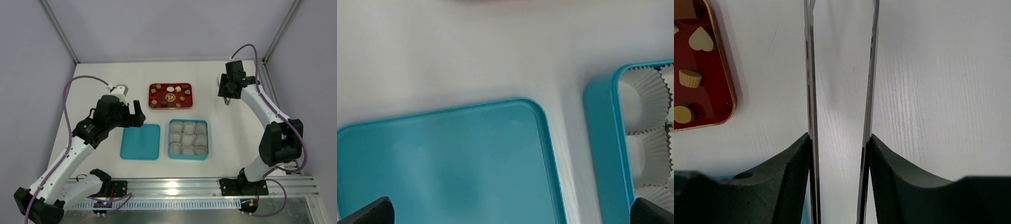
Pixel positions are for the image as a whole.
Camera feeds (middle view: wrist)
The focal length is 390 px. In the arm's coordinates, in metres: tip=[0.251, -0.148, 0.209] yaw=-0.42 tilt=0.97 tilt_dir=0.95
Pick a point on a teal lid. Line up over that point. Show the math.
Teal lid: pixel (451, 219)
Going straight down, the gripper lands at: (450, 195)
Error right in the picture ≈ 0.001 m
Error up in the picture ≈ -0.020 m
Picture right, in the arm's axes = (cos(yaw), sin(yaw)) = (cos(-0.42), sin(-0.42)) = (0.913, -0.408)
Picture up, in the arm's axes = (-sin(yaw), cos(yaw)) = (0.408, 0.913)
Move = error right × picture right + error up × picture up = 0.001 × (0.913, -0.408) + (-0.020) × (0.408, 0.913) = (-0.007, -0.019) m
New position = tip + move = (0.251, -0.148) + (-0.007, -0.019) = (0.244, -0.167) m
Length of the move = √((-0.007)² + (-0.019)²) = 0.02025 m
Lined up to begin with (within 0.02 m)? 0.02025 ≥ 0.02, so no
